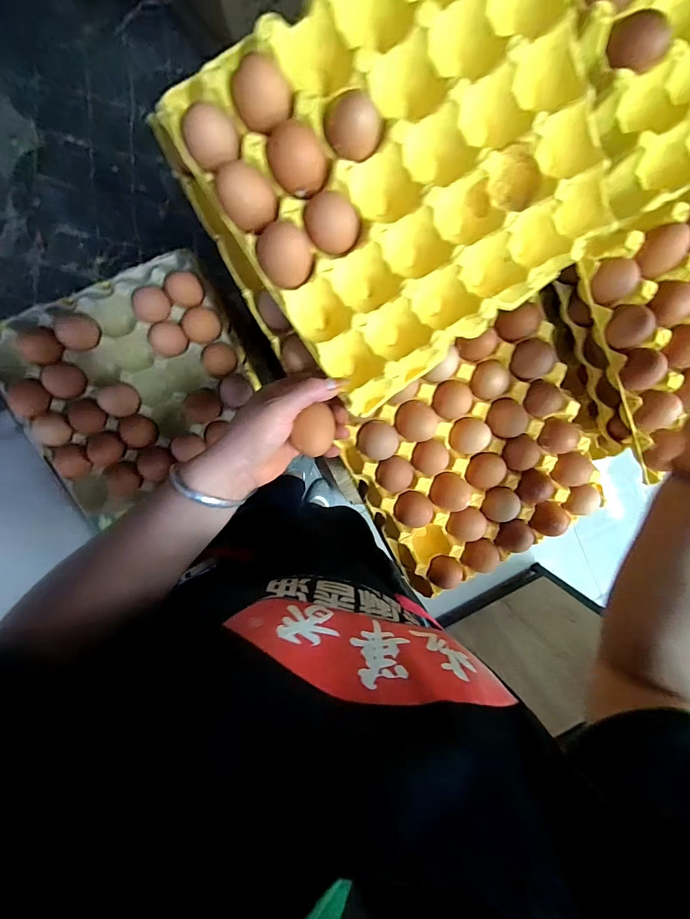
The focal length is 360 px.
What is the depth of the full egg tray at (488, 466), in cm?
45.2
